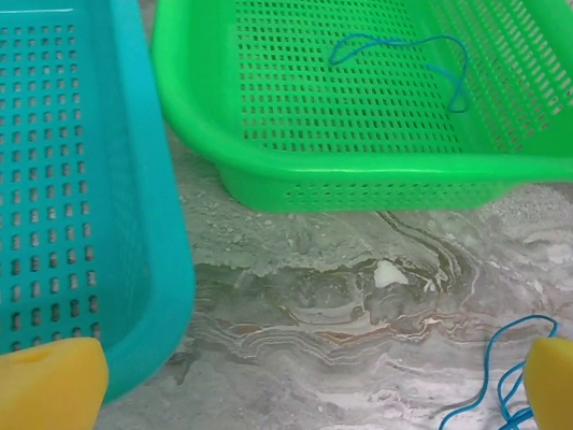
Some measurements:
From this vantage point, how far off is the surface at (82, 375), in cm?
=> That's 8.9 cm.
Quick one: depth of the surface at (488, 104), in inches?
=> Looks like 12.5 in.
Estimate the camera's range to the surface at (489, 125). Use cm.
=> Its depth is about 31.4 cm.
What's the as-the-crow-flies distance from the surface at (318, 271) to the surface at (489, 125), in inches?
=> That's roughly 7.1 in.
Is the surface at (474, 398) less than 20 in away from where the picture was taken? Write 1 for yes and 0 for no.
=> 1
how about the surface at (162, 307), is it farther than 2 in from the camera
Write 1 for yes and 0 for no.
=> 1
